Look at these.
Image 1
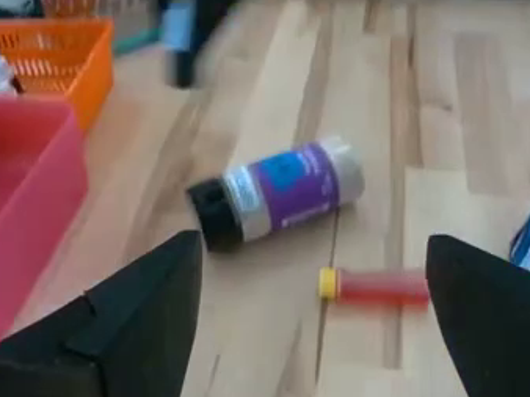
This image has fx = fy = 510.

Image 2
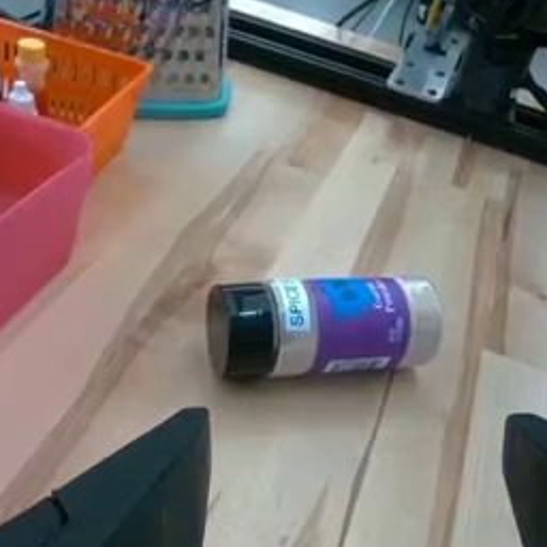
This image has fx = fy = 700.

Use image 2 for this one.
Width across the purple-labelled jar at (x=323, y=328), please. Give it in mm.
46

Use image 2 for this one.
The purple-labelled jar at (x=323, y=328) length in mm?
114

